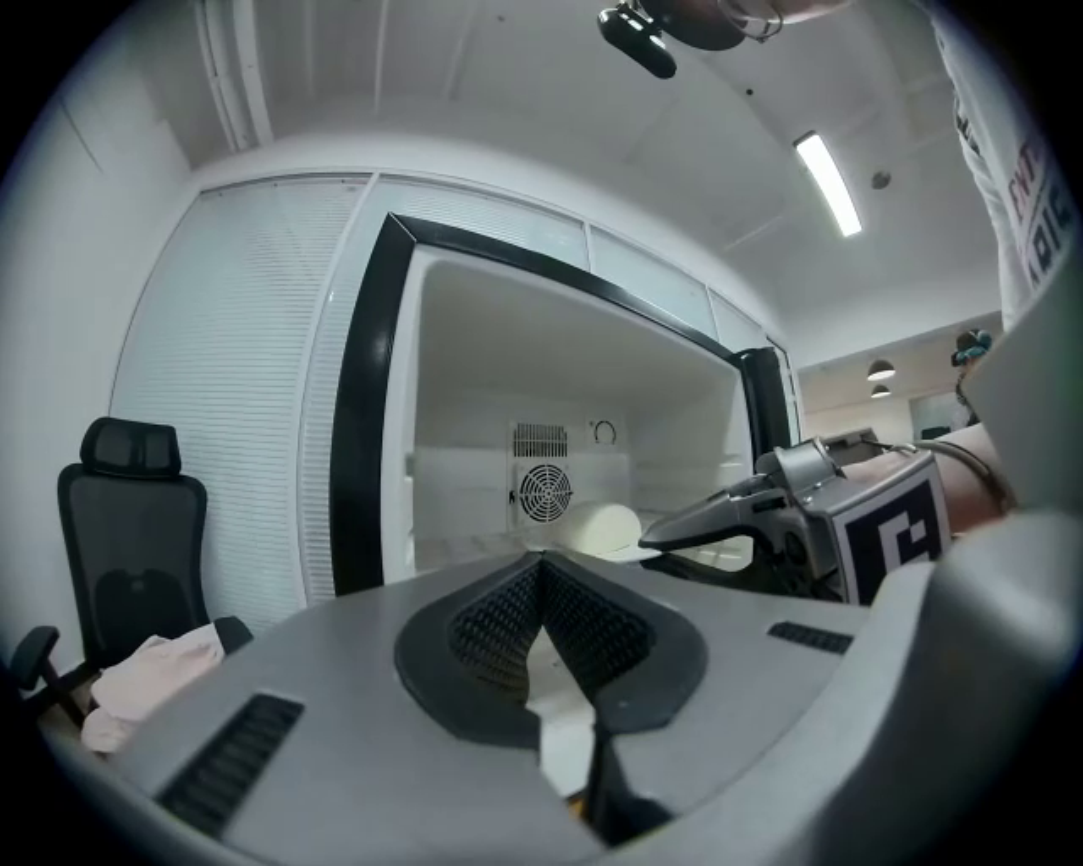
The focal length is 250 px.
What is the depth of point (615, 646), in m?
0.063
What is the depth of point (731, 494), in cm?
14.4
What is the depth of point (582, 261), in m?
1.112
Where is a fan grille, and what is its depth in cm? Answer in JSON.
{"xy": [547, 487], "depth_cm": 34.8}
